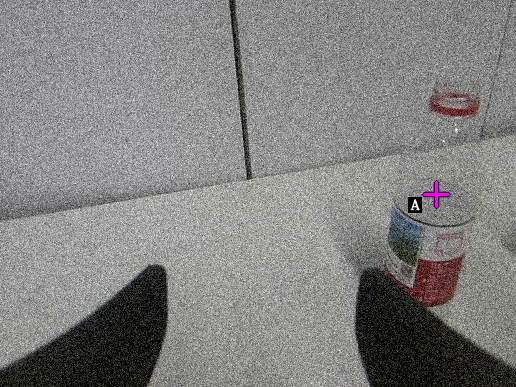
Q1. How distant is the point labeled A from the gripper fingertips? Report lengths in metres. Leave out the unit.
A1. 0.211

